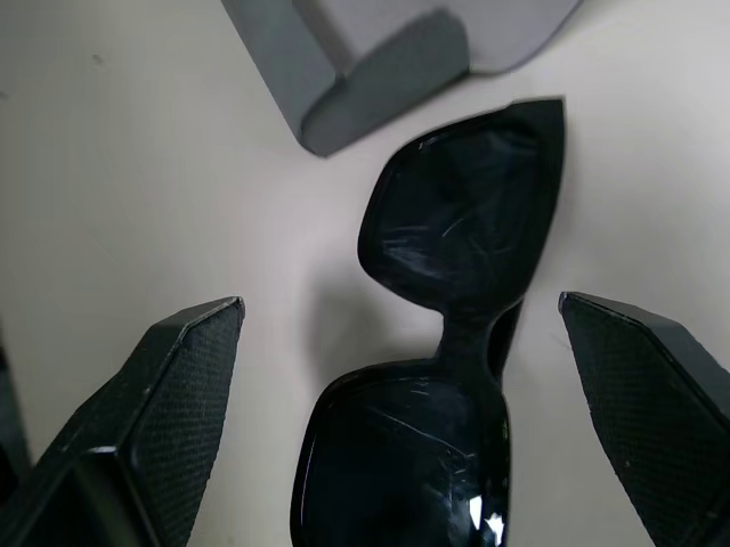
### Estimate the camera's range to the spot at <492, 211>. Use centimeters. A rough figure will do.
12 cm.

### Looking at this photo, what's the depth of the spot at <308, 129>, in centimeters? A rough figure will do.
14 cm.

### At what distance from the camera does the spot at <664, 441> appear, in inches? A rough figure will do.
3 in.

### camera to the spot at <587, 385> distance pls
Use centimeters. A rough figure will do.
9 cm.

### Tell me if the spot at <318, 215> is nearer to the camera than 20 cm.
Yes.

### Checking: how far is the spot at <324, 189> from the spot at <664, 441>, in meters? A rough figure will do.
0.11 m.

